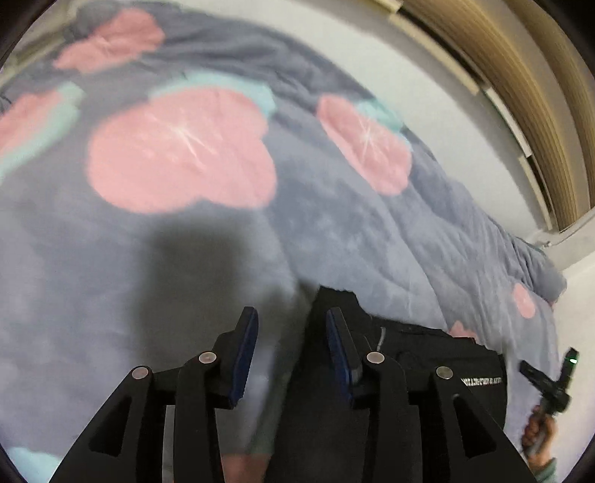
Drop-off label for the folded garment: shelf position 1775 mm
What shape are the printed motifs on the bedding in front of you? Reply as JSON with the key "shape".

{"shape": "flower"}

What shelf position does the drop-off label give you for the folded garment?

The label gives a shelf position of 1775 mm.

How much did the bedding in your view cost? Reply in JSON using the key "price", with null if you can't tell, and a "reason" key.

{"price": null, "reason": "The photo doesn't show what the bedding cost."}

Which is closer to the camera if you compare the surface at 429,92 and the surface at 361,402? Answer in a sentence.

That's the surface at 361,402.

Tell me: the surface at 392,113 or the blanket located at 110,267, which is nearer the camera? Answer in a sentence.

The blanket located at 110,267 is closer.

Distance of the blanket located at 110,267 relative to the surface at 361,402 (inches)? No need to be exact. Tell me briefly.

roughly 9 inches

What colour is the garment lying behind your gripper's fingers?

The garment is black.

